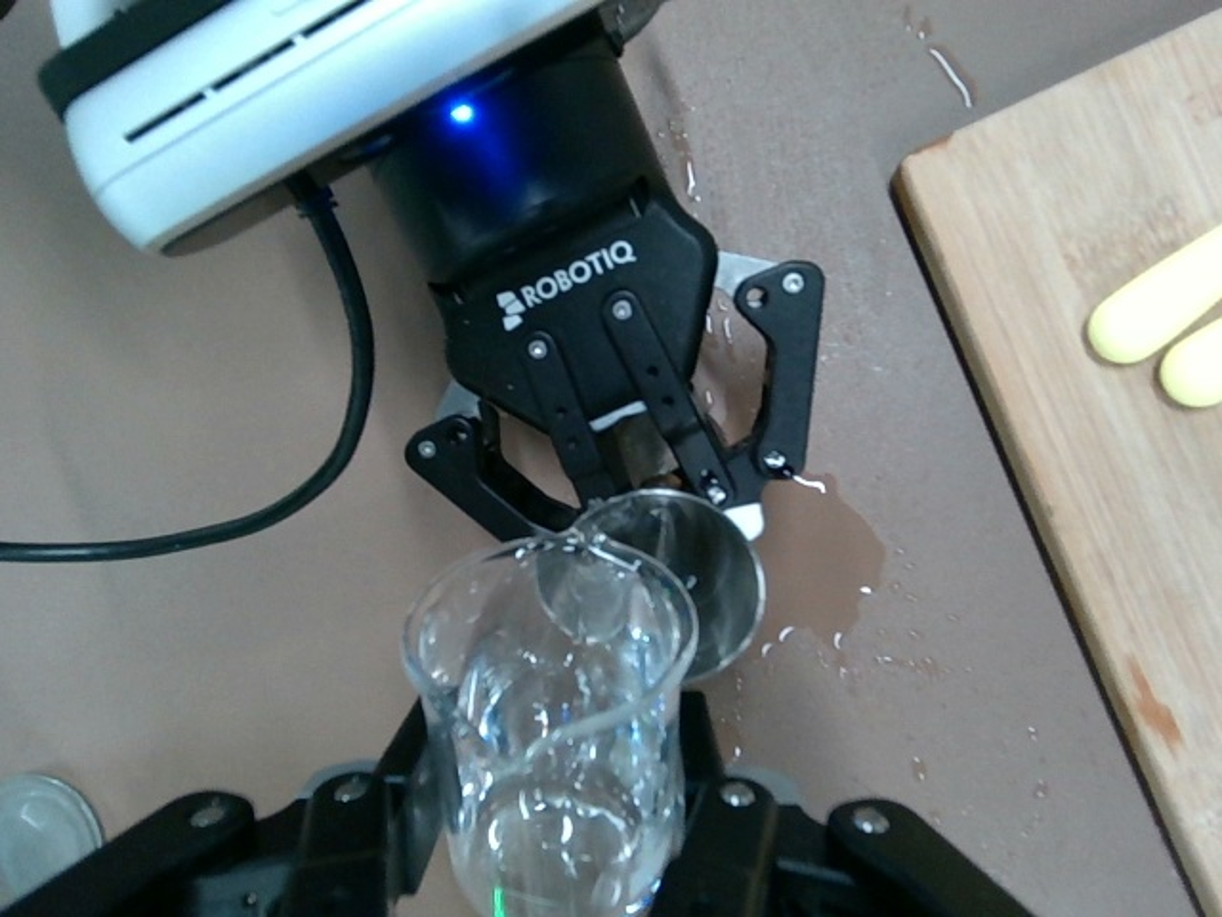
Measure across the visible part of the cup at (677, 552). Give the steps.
Real size ≈ 4.6 cm
Edges: (634, 491), (745, 649)
Size in pixels = √((745 - 634)² + (649 - 491)²) = 193 px
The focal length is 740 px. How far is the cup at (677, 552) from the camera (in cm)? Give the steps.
Depth = focal length × real size / size in pixels = 740 × 4.6 / 193 = 17.6 cm
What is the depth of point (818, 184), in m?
0.267
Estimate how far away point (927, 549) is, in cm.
26.4
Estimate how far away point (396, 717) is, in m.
0.302
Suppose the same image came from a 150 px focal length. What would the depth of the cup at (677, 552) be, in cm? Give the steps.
Depth = focal length × real size / size in pixels = 150 × 4.6 / 193 = 3.6 cm
